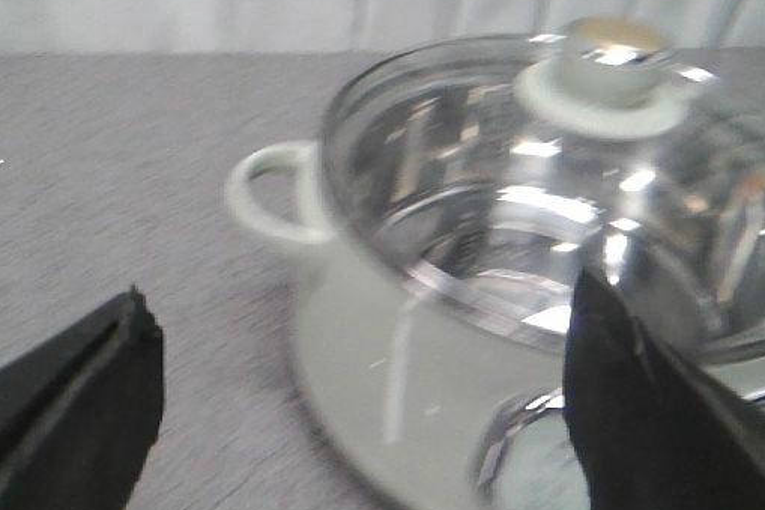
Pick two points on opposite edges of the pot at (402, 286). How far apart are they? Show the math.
Actual size: about 26.6 cm
Opposite edges: (326, 432), (729, 100)
Size in pixels = sqrt((729 - 326)^2 + (432 - 100)^2) = 522 px
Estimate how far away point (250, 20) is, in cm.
67.3
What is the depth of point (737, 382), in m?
0.252
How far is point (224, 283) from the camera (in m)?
0.442
